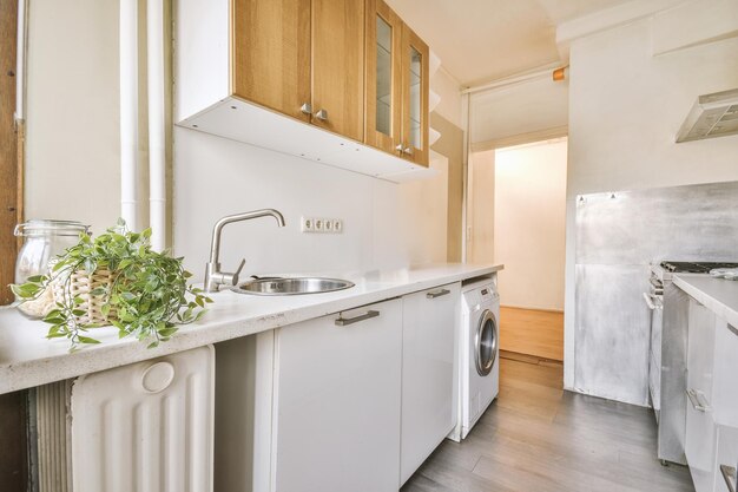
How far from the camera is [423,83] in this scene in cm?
193

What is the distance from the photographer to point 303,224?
5.53ft

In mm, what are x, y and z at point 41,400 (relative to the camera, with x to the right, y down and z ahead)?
(-596, 281, 594)

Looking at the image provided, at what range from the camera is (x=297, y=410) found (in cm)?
84

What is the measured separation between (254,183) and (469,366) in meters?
1.43

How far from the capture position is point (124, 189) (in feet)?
3.49

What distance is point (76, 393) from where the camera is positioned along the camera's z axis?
526 mm

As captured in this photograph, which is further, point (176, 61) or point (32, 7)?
point (176, 61)

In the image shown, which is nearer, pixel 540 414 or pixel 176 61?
pixel 176 61

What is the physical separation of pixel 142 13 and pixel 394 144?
3.66 ft

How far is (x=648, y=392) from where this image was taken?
6.97ft

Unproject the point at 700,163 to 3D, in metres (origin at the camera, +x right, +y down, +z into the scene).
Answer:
(2.07, -0.52, 2.04)

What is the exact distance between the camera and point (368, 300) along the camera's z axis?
3.46ft

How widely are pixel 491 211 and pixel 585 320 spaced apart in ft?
7.00

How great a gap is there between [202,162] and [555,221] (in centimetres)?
539

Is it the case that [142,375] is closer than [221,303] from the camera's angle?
Yes

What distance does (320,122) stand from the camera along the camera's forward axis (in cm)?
128

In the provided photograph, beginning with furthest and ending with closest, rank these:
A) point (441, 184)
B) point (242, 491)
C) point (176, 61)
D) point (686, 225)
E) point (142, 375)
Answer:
point (441, 184) > point (686, 225) > point (176, 61) > point (242, 491) > point (142, 375)

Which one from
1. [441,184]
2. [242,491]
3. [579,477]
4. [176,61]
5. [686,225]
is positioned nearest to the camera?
[242,491]

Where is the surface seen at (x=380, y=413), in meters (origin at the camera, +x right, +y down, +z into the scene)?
(0.04, 0.59, 1.14)

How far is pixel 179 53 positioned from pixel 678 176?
9.31 ft

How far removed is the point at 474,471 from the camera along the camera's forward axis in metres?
1.52

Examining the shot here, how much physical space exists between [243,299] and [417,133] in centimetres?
141
